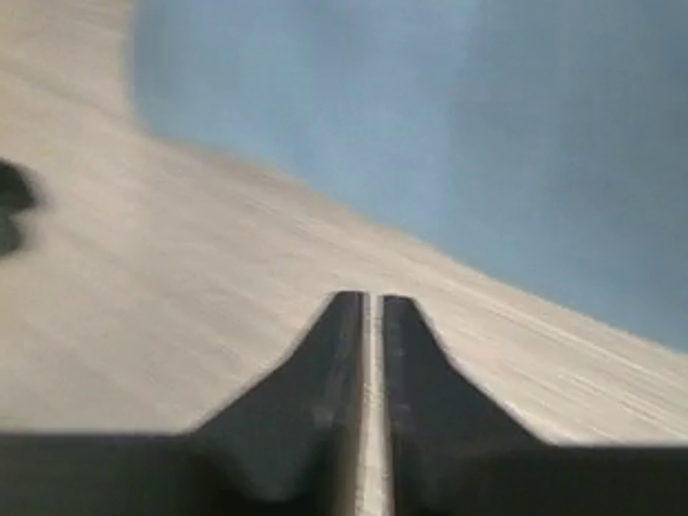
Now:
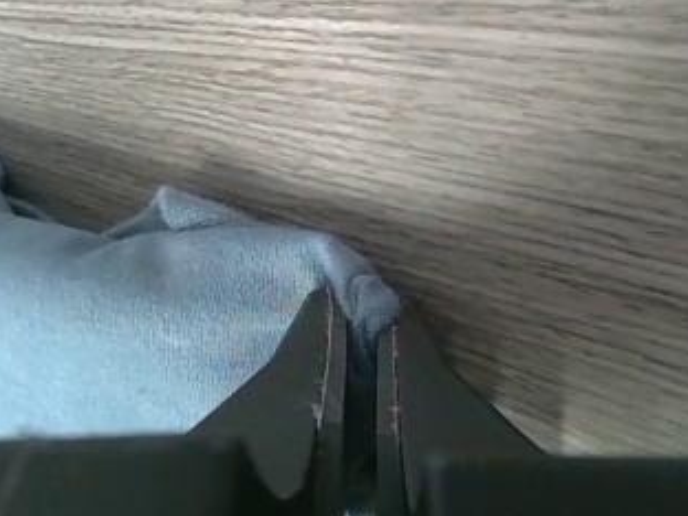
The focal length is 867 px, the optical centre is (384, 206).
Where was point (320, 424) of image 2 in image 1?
on the gripper
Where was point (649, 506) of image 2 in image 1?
on the gripper
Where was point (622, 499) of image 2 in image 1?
on the gripper
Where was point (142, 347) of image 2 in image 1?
out of view
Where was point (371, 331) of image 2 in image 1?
moved
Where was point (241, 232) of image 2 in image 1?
out of view
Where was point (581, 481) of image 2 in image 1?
on the gripper
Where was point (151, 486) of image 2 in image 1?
on the gripper
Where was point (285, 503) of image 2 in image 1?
on the gripper
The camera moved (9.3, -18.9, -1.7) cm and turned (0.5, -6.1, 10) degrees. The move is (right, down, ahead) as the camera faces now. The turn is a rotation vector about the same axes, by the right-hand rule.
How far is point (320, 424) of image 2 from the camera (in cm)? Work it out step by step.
Match in image 1: it moves with the camera, so can't triangulate
Depth by eye ~ 9.0 cm
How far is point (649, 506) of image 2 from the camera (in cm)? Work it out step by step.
Match in image 1: it moves with the camera, so can't triangulate
Depth by eye ~ 3.4 cm
